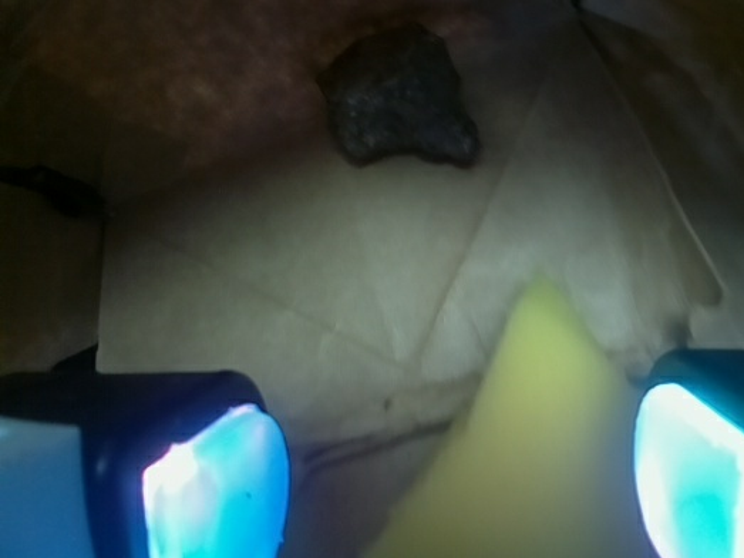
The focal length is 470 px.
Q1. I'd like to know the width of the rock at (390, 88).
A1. 33 mm

